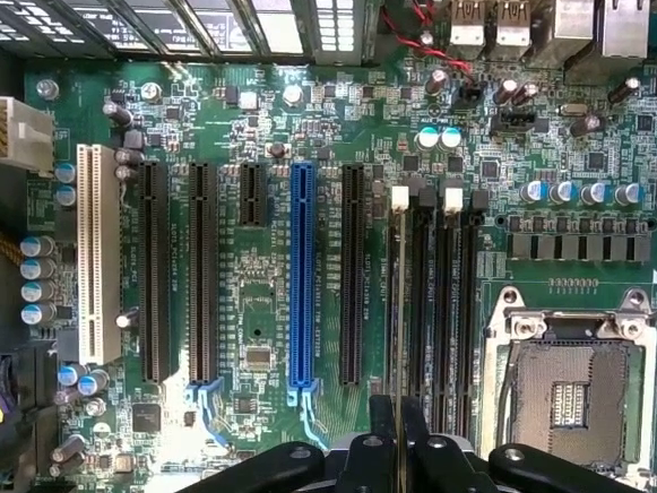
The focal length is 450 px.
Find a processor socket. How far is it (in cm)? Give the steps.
Position in the image: (571, 394)
Opposite edges: (483, 382), (654, 388)
Apparent size = √((654 − 483)² + (388 − 382)²) = 171 px
Physical size ≈ 7.7 cm
Depth = focal length × physical size ÷ apparent size = 450 × 7.7 ÷ 171 = 20.3 cm
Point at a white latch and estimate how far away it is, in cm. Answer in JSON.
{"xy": [399, 197], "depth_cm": 17.0}
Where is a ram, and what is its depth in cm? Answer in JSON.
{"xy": [397, 303], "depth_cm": 18.9}
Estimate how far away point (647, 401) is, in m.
0.194
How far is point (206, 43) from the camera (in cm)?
17.0
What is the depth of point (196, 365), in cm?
17.9
